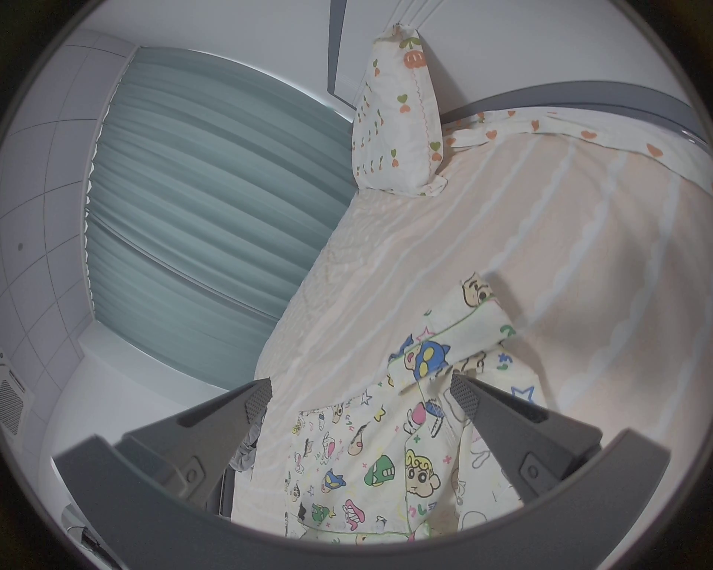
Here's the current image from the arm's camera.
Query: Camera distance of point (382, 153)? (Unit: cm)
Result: I'd say 46.6cm.
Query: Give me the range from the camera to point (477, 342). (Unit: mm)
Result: Roughly 137mm from the viewpoint.
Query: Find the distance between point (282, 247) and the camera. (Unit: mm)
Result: Looks like 1400mm.
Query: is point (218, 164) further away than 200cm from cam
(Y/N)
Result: N
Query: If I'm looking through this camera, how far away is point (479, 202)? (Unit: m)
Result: Somewhere near 0.255m.
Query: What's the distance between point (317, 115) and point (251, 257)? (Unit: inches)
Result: Around 45.0in, point to point.
